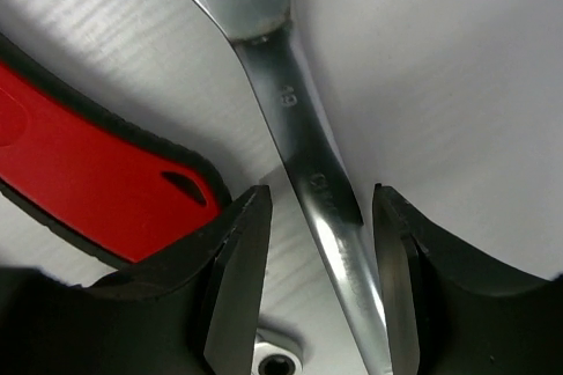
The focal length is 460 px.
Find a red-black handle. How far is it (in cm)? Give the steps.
Pixel: (121, 191)
Edges: (18, 205), (89, 99)
Apparent size = sqrt((89 - 18)^2 + (205 - 99)^2) = 128 px
Actual size: about 3.4 cm
Depth = focal length * actual size / apparent size = 460 * 3.4 / 128 = 12.2 cm
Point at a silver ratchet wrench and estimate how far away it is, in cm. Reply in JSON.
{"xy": [250, 8], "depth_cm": 12.4}
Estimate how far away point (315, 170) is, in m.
0.14
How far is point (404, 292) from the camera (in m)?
0.08
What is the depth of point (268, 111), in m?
0.13
